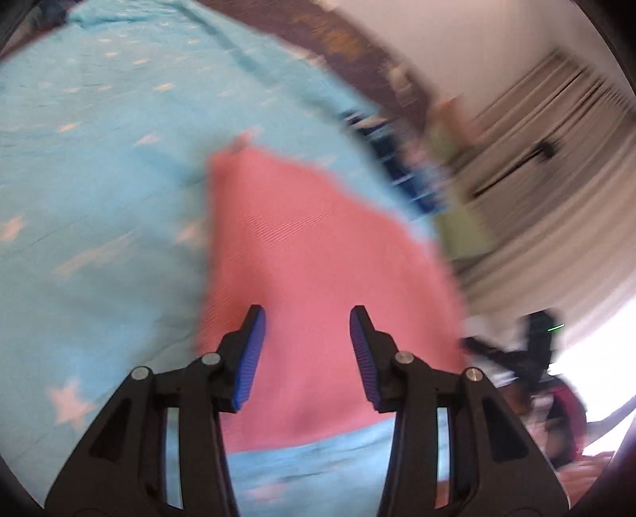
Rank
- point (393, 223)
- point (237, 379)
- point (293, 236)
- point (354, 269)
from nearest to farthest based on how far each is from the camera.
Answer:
point (237, 379)
point (293, 236)
point (354, 269)
point (393, 223)

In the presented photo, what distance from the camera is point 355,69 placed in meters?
0.843

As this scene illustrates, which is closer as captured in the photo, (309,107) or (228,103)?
(228,103)

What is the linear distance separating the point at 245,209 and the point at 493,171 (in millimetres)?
1631

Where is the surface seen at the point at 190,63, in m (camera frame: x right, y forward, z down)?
(-0.200, 0.289, -0.320)

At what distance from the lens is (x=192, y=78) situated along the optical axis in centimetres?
26.0

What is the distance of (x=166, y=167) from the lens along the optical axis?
0.156 metres

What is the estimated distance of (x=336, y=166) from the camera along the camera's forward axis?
35.1 cm

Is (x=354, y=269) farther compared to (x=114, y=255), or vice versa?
(x=354, y=269)

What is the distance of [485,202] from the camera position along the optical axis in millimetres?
1150

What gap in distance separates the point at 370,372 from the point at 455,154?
5.593 feet

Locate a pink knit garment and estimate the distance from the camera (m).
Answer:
[318, 286], 0.173 m

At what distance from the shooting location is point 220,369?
7.3 cm

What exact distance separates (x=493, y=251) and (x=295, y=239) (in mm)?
1383

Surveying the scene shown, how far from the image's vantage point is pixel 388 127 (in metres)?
0.535

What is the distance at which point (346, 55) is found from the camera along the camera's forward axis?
812 mm

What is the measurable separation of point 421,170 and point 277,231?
42.4 centimetres

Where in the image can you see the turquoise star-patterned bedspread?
(99, 198)

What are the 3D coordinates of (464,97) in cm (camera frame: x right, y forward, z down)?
(106.7, 114.6, -103.7)
